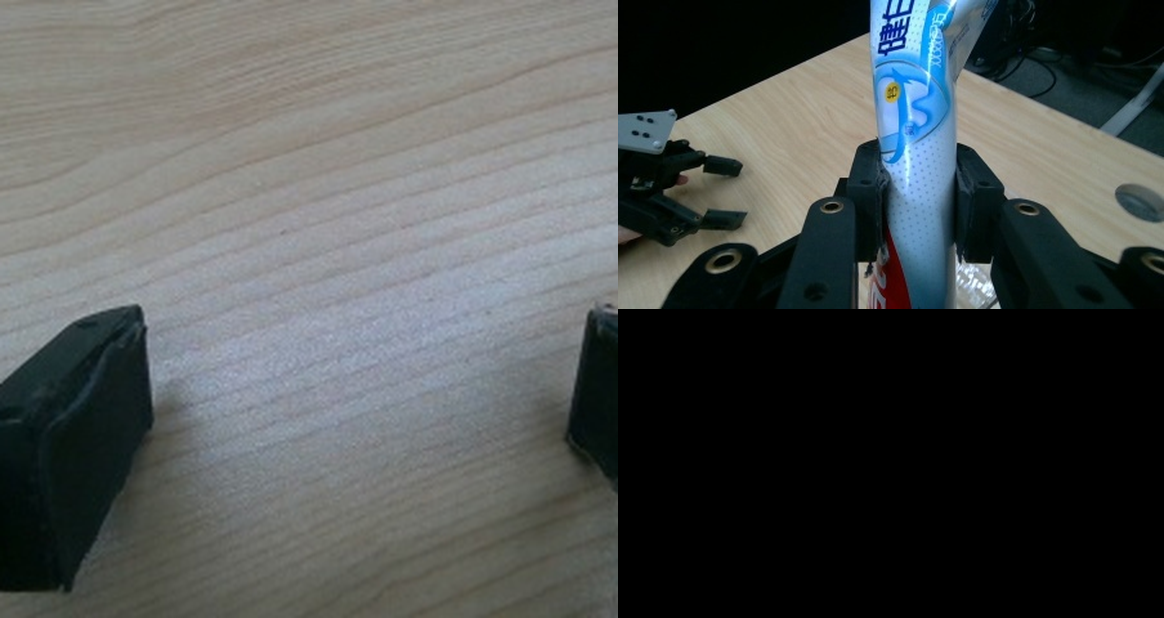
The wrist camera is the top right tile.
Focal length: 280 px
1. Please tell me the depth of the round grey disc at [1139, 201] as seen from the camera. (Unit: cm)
I'd say 31.4 cm.
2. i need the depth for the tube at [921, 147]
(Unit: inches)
Its depth is about 3.3 in.
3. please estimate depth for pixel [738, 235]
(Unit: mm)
Close to 304 mm.
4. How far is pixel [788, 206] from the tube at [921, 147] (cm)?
It's about 27.9 cm.
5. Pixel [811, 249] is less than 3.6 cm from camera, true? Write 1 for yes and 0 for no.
0
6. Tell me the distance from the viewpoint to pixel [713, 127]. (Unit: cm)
It's 42.8 cm away.
